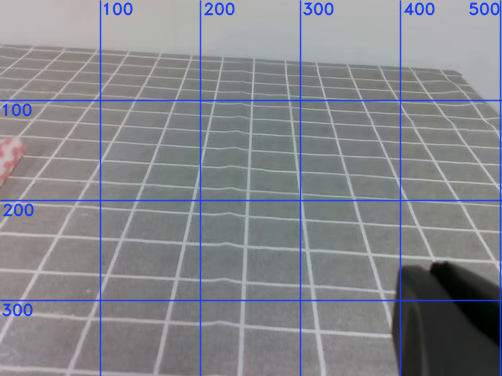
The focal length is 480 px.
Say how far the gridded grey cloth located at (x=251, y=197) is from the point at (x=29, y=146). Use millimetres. Roughly 222mm
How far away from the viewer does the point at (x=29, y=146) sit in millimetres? Roughly 461mm
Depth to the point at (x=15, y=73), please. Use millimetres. Roughly 613mm
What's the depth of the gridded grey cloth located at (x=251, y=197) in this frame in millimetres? Roughly 414mm
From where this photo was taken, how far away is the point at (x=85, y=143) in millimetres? Roughly 474mm
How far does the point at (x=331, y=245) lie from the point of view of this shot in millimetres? Roughly 366mm
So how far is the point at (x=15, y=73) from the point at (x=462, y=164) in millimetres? Roughly 541mm
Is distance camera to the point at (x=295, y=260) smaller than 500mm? Yes
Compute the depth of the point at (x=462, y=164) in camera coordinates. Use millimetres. Roughly 487mm
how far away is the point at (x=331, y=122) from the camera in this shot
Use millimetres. Roughly 550mm
